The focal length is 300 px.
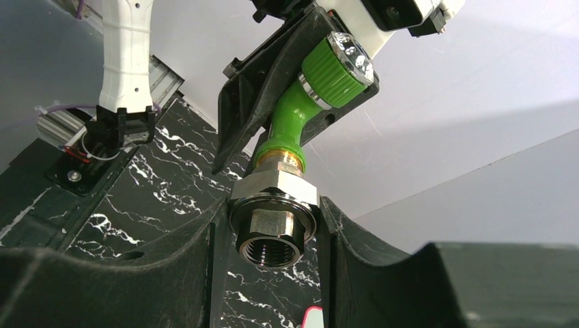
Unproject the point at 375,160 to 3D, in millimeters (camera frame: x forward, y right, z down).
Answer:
(886, 255, -20)

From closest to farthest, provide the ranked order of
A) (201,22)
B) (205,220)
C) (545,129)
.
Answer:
(205,220) < (201,22) < (545,129)

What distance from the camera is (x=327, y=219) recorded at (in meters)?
0.114

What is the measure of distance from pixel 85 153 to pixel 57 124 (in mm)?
73

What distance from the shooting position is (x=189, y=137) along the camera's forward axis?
0.734 m

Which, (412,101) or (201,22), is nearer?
(201,22)

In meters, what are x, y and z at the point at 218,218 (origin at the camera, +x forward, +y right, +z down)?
(0.113, -0.027, 0.019)

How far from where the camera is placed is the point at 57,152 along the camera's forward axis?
1.640 feet

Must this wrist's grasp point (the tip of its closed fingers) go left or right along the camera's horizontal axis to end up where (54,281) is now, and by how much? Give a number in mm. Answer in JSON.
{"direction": "left", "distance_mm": 18}

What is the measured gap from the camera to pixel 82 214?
0.491 m

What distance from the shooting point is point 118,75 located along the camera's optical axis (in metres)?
0.438

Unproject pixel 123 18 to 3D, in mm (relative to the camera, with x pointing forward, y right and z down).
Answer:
(406, -231, -206)

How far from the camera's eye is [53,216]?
0.460m

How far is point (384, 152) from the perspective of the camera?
86.2cm

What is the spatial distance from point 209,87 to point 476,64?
2.129 feet

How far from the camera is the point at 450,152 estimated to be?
82.5 cm

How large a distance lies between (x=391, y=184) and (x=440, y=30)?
80.2 cm

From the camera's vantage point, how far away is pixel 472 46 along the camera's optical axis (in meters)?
0.629

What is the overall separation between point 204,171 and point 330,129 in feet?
1.179

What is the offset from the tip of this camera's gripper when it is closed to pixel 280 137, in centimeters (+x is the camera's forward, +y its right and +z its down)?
(1.3, 0.3, -3.4)

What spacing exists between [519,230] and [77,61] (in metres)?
1.047

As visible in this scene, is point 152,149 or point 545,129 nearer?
point 152,149

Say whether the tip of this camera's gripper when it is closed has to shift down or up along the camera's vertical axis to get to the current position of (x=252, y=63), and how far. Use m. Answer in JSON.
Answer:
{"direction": "up", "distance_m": 0.093}

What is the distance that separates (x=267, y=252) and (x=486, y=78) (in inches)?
30.78

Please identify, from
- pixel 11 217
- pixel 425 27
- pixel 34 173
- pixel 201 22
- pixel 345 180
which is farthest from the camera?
pixel 345 180

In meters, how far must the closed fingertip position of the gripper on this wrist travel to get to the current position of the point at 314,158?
0.775
